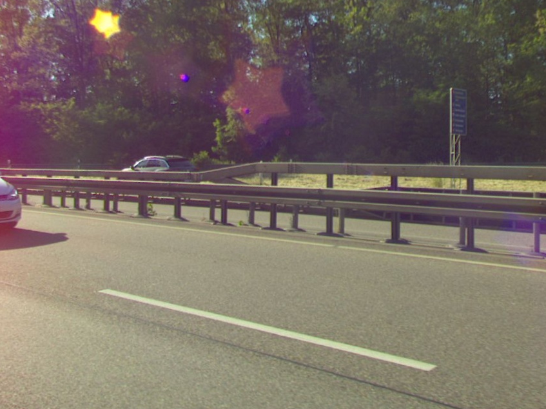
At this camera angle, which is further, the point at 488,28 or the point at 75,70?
the point at 75,70

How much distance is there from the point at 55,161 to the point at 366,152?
103 ft

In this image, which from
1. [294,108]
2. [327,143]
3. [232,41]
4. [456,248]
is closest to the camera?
[456,248]

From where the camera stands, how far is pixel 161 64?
72.1 metres

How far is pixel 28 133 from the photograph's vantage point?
216 ft

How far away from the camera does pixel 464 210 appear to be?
8.84m

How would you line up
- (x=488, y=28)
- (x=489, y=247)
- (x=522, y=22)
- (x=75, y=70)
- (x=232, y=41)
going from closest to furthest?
(x=489, y=247) → (x=488, y=28) → (x=232, y=41) → (x=522, y=22) → (x=75, y=70)

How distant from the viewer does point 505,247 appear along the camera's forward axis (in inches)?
493

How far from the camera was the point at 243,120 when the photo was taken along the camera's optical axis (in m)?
55.9

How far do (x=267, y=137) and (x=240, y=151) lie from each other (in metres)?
3.19

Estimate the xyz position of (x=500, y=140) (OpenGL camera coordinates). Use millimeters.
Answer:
(18678, 5057, -51482)

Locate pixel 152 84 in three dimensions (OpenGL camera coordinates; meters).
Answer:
(-12.83, 12.52, -68.57)

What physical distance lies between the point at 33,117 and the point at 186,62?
19693 millimetres

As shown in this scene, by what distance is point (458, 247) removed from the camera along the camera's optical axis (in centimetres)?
1279

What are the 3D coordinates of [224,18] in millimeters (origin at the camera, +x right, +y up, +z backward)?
(-5259, 19576, -68241)

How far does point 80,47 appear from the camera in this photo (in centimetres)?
7748

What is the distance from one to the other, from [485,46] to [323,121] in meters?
21.4

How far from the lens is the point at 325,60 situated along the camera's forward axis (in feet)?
237

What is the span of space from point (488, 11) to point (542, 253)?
57.2 meters

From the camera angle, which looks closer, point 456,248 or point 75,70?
point 456,248

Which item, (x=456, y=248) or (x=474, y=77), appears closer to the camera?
(x=456, y=248)

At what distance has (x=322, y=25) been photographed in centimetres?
7201

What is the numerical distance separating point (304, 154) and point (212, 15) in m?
23.2
